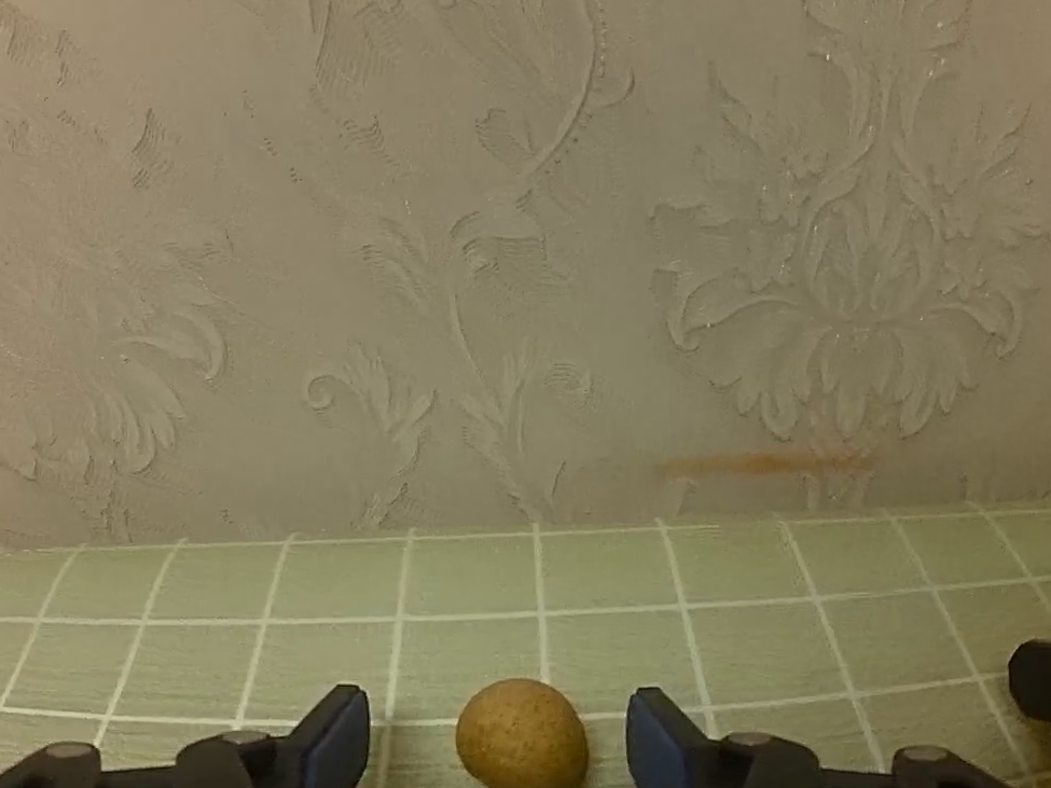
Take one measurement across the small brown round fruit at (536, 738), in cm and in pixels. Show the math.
Actual size ≈ 2.3 cm
Edges: (476, 779), (575, 713)
Size in the image = √((575 − 476)² + (779 − 713)²) = 119 px
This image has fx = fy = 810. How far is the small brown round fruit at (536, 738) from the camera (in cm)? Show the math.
Depth = focal length × actual size / size in the image = 810 × 2.3 / 119 = 15.7 cm
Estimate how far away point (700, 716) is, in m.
0.176
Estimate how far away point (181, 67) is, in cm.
18.8
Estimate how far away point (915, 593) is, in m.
0.204
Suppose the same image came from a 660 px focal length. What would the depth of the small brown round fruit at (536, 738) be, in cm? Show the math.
Depth = focal length × actual size / size in the image = 660 × 2.3 / 119 = 12.8 cm
